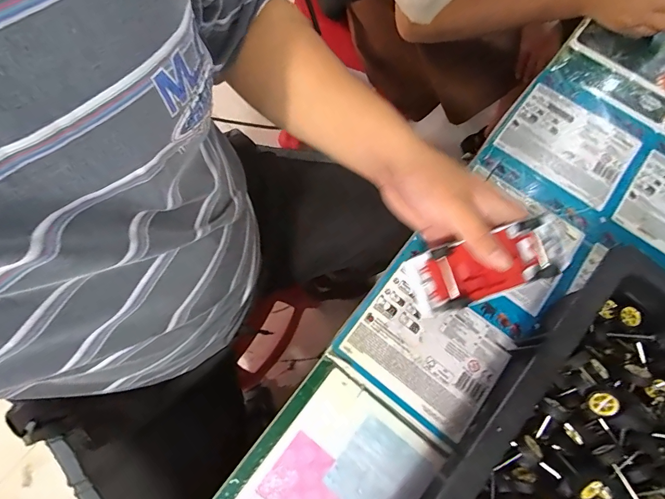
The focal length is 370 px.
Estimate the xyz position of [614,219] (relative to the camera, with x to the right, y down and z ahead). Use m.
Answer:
(0.299, -0.032, 0.389)

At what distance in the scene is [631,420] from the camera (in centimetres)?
24.9

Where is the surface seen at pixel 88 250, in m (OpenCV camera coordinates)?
(-0.146, 0.001, 0.224)

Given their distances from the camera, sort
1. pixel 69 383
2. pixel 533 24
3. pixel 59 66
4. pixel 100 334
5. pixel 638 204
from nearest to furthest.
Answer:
pixel 59 66, pixel 100 334, pixel 69 383, pixel 638 204, pixel 533 24

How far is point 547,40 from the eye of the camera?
675mm

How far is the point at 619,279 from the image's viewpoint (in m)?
0.274

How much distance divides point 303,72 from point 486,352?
0.315 meters

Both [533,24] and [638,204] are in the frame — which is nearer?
[638,204]

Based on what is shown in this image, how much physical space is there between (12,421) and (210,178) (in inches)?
13.60

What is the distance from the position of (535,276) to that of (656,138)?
27.6cm

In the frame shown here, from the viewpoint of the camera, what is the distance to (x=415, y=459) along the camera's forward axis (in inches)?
12.67

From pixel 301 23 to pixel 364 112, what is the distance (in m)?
0.110

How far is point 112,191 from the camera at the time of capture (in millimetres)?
221

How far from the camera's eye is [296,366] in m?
1.028

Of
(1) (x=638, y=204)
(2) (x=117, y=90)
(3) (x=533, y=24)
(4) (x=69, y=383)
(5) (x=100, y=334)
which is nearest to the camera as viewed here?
(2) (x=117, y=90)

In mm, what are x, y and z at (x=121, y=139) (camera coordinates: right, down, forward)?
(-116, -60, 204)

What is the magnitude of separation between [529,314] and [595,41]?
358 millimetres

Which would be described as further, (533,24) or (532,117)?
(533,24)

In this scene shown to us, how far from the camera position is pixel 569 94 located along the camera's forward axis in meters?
0.433

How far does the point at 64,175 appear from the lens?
191 millimetres

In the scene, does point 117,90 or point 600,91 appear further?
point 600,91

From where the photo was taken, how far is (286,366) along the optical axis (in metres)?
1.026

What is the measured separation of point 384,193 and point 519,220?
0.380ft
